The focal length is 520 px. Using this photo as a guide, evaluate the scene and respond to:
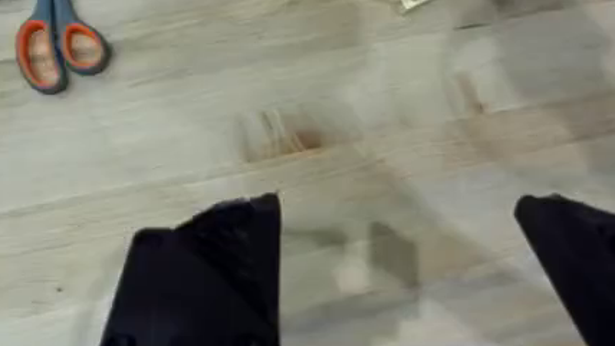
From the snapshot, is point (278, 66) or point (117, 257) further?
point (278, 66)

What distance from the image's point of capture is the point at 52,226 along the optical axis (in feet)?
1.450

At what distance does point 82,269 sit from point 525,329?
1.300ft

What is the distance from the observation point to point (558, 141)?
0.521m

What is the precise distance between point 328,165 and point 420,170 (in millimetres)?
87

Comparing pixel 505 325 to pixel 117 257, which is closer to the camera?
pixel 117 257

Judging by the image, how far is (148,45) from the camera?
0.481 m

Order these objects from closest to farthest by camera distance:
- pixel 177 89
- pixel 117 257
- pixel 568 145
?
pixel 117 257, pixel 177 89, pixel 568 145

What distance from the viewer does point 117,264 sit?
1.458 feet

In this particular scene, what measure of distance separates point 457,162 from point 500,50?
12.5cm

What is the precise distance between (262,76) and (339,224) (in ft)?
0.512

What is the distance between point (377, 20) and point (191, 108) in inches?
7.89

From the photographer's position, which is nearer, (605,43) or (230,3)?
(230,3)

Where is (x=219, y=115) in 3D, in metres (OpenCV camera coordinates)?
(-0.082, -0.053, 0.479)

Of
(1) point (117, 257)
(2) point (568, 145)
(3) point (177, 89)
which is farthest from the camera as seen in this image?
(2) point (568, 145)

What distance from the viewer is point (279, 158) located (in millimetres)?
480

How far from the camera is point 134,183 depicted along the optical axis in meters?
0.458

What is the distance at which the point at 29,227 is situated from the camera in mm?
439

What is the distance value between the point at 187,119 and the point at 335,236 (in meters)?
0.172

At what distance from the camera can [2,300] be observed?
1.398 ft

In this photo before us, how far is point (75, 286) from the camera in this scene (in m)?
0.437

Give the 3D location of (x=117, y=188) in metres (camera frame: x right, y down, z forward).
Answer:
(-0.169, 0.014, 0.455)

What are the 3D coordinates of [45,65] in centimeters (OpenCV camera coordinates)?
(-23.8, -9.8, 46.2)
